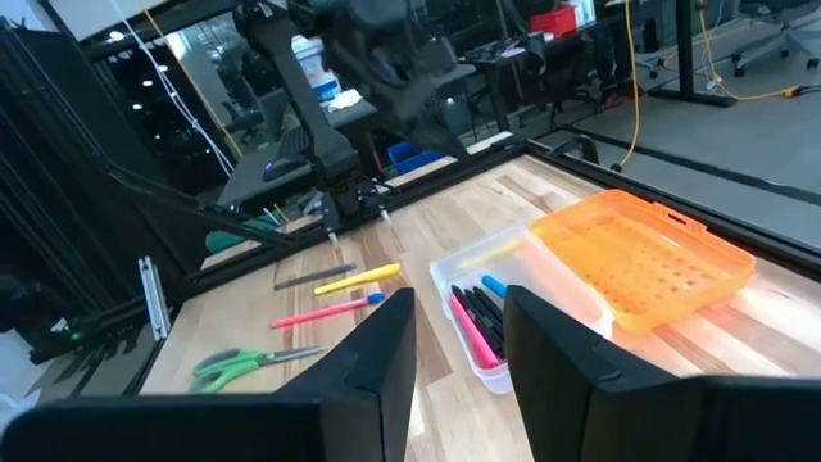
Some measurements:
Q1. left or right to line up w/ the blue pen @ (x=491, y=281)? Answer in a sentence.
A1. It's right for the blue pen @ (x=491, y=281).

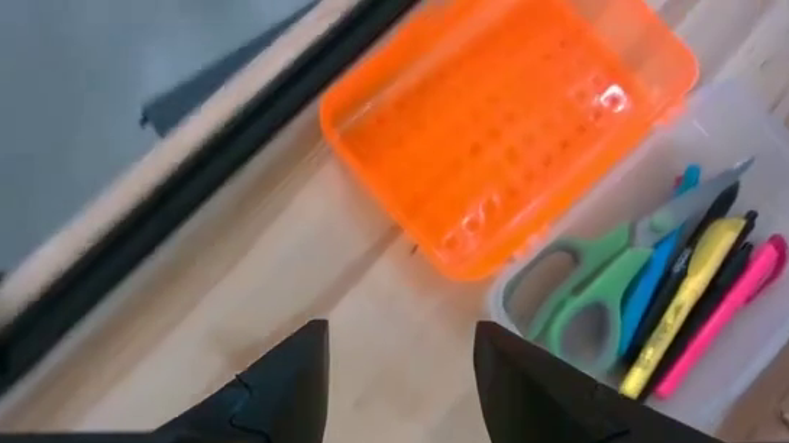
Q2. left or right to line up w/ the scissors @ (x=613, y=255)? Answer in a sentence.
A2. It's right for the scissors @ (x=613, y=255).

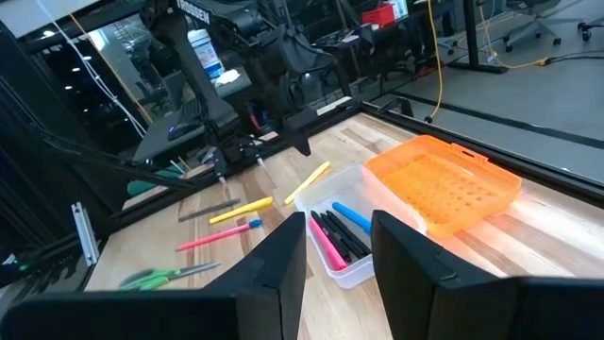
Q3. left or right to line up w/ the blue pen @ (x=341, y=208)? Answer in a sentence.
A3. It's right for the blue pen @ (x=341, y=208).

